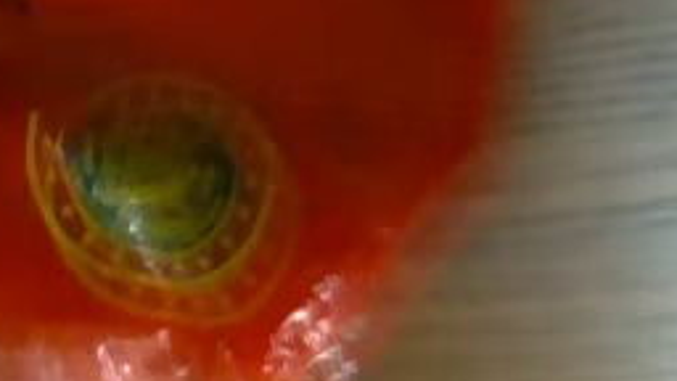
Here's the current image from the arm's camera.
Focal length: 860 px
Relative to the camera, point (x=466, y=329) sits at a depth of 13.3 cm.
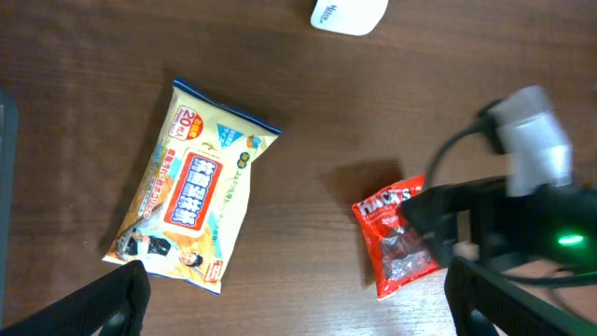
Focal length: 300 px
Relative to the camera, point (x=208, y=209) sits at a depth of 35.6 cm.
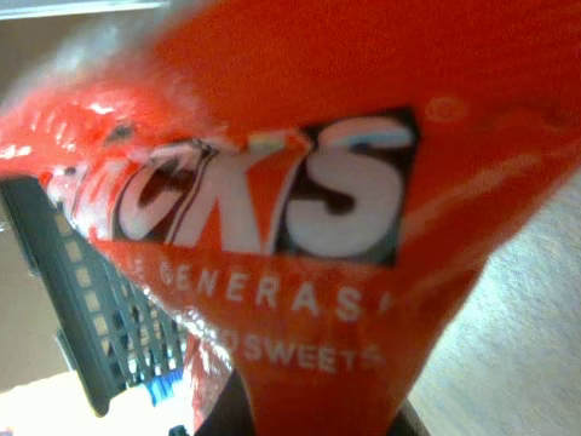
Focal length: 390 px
Relative to the camera, point (x=529, y=325) sits at a depth of 14.6 cm.
